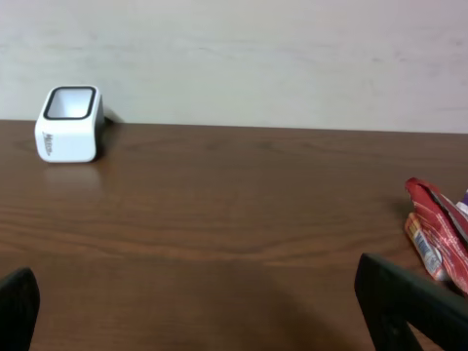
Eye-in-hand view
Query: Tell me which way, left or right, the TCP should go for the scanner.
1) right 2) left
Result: 2)
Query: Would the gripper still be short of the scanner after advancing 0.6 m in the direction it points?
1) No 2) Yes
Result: 1)
